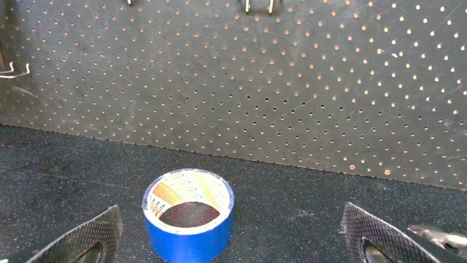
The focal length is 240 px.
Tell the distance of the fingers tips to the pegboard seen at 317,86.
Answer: 0.264 m.
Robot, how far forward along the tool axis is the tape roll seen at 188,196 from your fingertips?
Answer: 0.148 m.
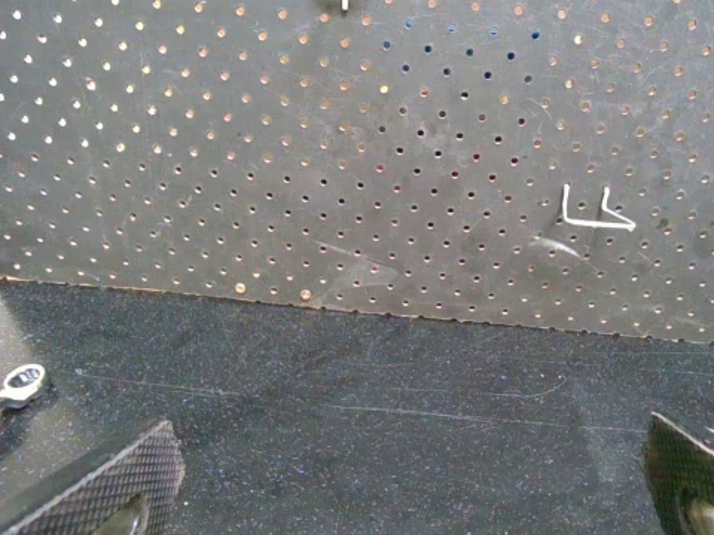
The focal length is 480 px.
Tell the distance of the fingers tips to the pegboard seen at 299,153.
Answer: 0.268 m.
